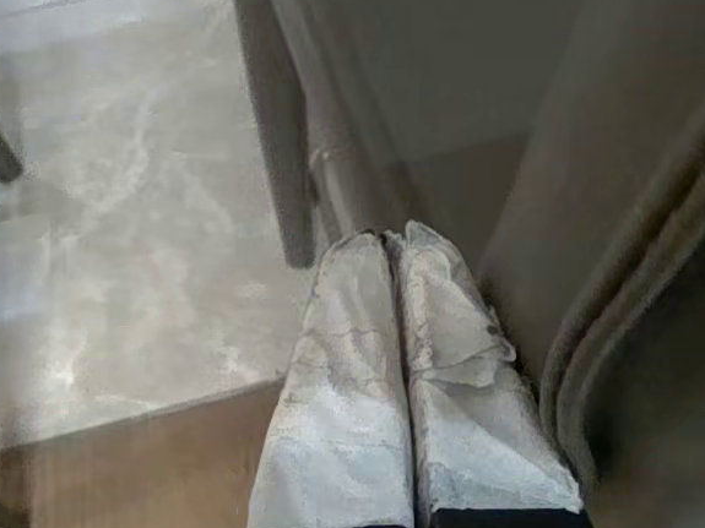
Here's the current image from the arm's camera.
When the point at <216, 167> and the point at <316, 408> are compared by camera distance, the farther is the point at <216, 167>.
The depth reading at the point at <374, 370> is 10.4cm.
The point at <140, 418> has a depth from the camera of 77.2cm.
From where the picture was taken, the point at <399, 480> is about 8.9cm away.
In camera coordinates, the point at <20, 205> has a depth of 90.9cm.
